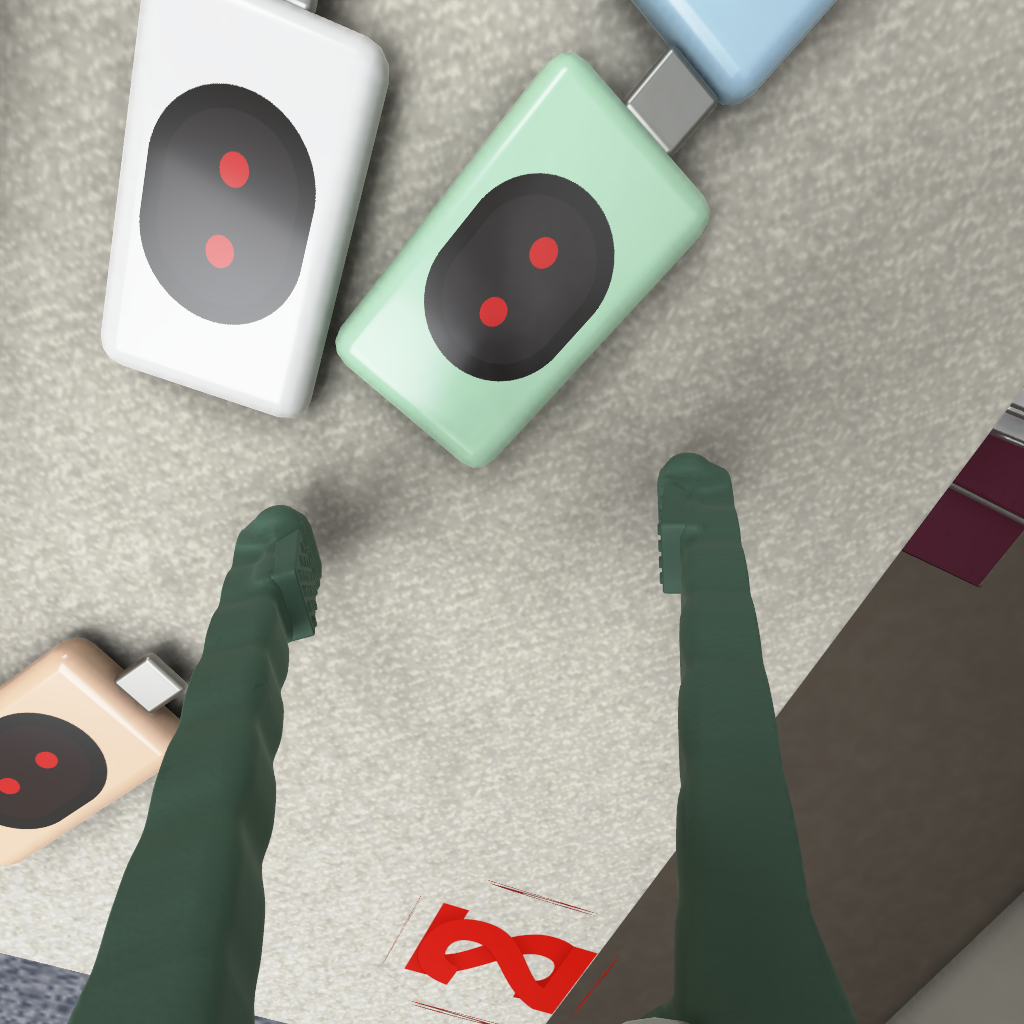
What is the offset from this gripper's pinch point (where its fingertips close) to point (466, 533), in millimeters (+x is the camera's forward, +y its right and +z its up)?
(14, -7, -5)

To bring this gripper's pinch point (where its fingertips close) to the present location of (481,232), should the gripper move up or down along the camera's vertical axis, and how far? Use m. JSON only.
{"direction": "up", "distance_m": 0.069}

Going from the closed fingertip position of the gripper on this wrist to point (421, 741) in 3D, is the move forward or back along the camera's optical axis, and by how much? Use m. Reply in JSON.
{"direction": "forward", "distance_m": 0.042}

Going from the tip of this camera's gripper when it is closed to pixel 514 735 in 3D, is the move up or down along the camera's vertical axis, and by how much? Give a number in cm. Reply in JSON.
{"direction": "down", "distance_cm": 7.8}

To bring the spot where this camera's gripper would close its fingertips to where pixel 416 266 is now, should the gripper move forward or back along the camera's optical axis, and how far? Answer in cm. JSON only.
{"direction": "back", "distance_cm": 2.6}

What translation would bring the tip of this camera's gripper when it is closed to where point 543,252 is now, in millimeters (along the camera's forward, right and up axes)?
(-27, 15, 65)

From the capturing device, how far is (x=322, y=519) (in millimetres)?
184

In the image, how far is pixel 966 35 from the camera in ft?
0.476

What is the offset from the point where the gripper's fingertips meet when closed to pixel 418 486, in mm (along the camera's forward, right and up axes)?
(8, -21, 9)

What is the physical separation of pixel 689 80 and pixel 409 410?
0.101m

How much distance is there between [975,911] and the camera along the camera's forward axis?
1359mm

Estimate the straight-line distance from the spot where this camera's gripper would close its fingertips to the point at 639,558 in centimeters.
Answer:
5.3

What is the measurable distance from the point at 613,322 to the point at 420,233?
0.053 m

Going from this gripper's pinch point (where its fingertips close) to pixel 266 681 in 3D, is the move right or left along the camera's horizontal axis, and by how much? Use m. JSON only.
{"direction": "left", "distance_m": 0.035}

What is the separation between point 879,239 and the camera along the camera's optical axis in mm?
161

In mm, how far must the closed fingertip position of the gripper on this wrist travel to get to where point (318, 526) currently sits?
53

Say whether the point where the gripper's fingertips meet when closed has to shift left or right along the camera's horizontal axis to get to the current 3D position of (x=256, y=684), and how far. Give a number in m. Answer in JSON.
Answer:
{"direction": "left", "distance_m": 0.035}

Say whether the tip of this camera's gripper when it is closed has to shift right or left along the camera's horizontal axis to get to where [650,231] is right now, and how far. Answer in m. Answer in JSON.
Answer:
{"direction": "right", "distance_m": 0.041}

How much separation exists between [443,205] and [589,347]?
0.049m

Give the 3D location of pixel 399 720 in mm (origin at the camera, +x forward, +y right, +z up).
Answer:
(212, -40, -73)
